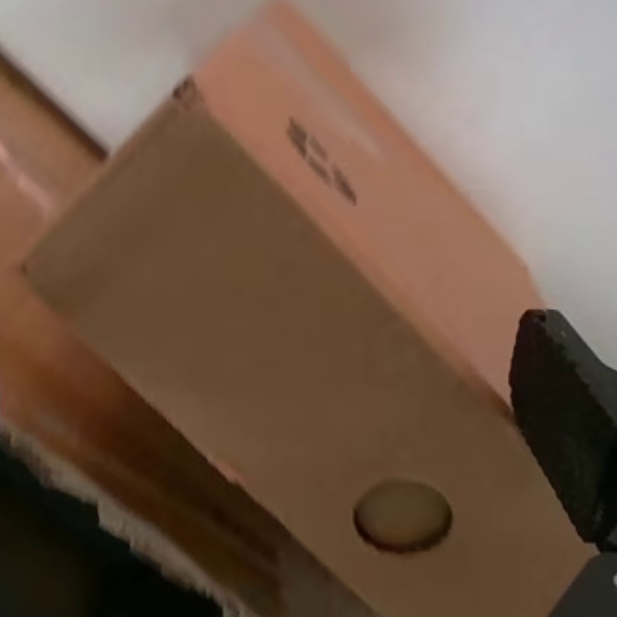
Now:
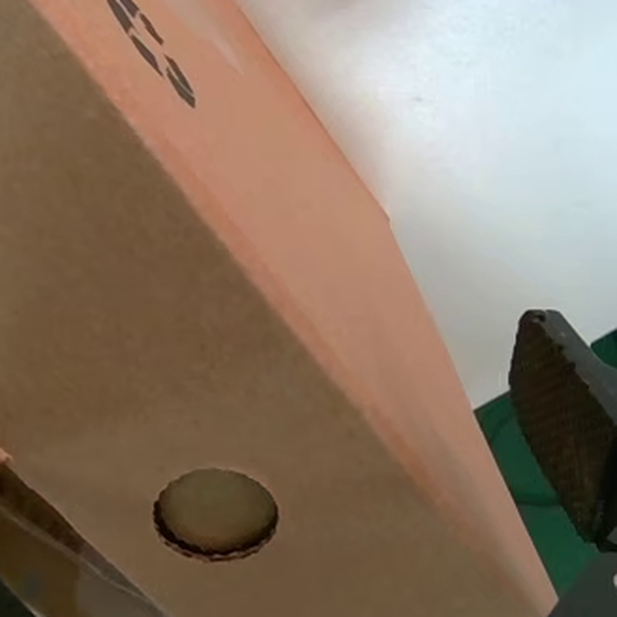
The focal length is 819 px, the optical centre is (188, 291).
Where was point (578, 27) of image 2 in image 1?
out of view
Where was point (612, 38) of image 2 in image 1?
out of view
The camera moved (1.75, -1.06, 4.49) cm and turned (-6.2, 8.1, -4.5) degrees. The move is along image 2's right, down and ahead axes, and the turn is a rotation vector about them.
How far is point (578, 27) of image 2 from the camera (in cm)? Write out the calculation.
In image 1: out of view, so can't triangulate
Depth by eye: about 32.7 cm
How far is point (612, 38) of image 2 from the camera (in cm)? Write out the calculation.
In image 1: out of view, so can't triangulate
Depth by eye: about 32.9 cm
